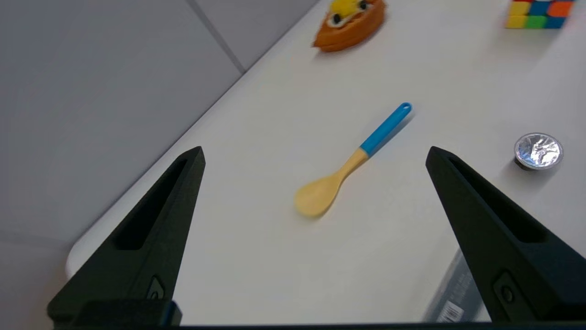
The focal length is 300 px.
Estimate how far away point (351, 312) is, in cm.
29.6
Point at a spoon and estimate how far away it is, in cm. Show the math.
Position in the image: (349, 161)
Opposite edges: (298, 212), (411, 118)
Apparent size = sqrt((411 - 298)^2 + (212 - 118)^2) = 147 px
Actual size: about 17.7 cm
Distance = focal length * actual size / apparent size = 300 * 17.7 / 147 = 36.1 cm
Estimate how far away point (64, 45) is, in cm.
32.8
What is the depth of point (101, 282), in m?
0.064
